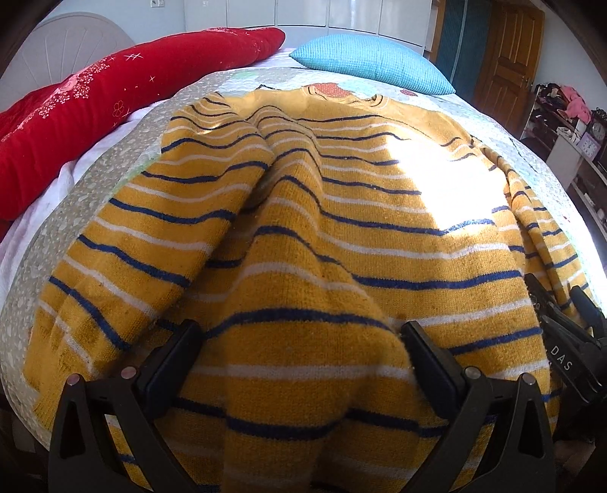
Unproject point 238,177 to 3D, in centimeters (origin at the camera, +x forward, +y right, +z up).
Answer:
(13.1, -3.7, 4.6)

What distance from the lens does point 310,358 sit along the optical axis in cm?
6.6

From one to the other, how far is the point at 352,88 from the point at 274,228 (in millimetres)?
443

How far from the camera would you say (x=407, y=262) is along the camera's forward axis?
123 millimetres

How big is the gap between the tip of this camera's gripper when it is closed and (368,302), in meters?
0.050

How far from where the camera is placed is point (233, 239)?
0.416 feet

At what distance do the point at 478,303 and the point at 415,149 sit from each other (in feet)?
0.512

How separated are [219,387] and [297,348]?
4.4 centimetres

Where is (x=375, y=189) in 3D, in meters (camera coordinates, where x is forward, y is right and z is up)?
(0.164, 0.055, 0.048)

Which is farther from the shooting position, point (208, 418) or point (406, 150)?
point (406, 150)

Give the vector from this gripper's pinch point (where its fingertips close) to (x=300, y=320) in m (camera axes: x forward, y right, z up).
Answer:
(-0.057, 0.000, 0.013)

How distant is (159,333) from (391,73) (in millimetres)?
650

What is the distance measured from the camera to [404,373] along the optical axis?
0.235 feet

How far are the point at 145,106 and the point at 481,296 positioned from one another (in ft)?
1.934

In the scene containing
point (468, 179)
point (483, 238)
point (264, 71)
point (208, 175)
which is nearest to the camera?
point (483, 238)

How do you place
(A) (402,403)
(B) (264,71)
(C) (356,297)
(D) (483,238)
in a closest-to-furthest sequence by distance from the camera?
(A) (402,403), (C) (356,297), (D) (483,238), (B) (264,71)

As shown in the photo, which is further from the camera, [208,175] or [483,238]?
[208,175]

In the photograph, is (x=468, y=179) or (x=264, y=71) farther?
(x=264, y=71)

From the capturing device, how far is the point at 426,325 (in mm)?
100

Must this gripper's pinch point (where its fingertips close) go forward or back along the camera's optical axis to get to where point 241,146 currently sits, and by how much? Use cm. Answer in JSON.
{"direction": "forward", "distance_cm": 2.5}

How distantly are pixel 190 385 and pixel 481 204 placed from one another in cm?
22.5

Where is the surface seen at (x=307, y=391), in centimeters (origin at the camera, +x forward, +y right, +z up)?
(6.0, 0.2, -4.1)

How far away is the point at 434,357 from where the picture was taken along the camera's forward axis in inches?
2.86

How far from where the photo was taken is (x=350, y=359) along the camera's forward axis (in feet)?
0.221

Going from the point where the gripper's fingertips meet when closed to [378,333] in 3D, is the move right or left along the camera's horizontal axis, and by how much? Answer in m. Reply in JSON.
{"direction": "right", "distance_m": 0.027}

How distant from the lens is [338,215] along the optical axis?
0.145 metres

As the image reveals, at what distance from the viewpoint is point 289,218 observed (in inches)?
4.22
